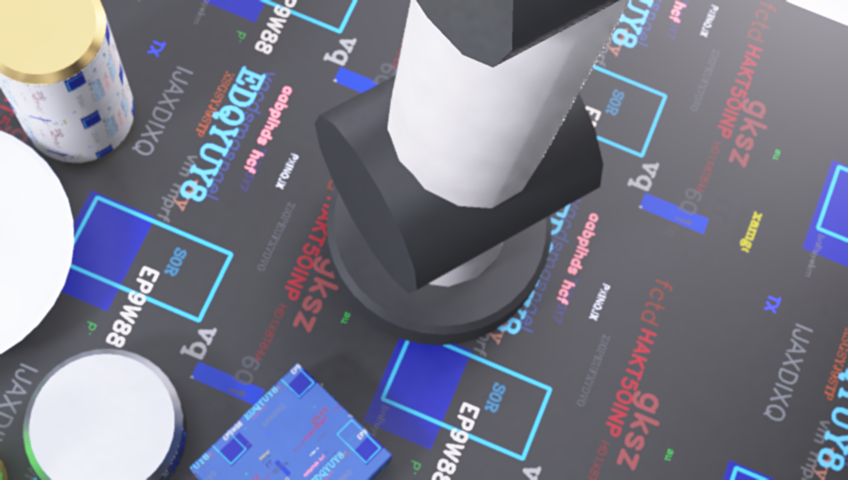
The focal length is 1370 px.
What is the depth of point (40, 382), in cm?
75.0
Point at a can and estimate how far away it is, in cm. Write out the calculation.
Location: (105, 420)
Edges: (25, 414), (184, 414)
Apparent size = 184 - 25 = 159 px
Actual size ≈ 8.5 cm
Depth = focal length * actual size / apparent size = 1370 * 8.5 / 159 = 73.2 cm
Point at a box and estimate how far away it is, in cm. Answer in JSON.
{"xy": [295, 439], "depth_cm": 75.3}
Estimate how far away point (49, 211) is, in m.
0.793
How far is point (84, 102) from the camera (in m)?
0.746
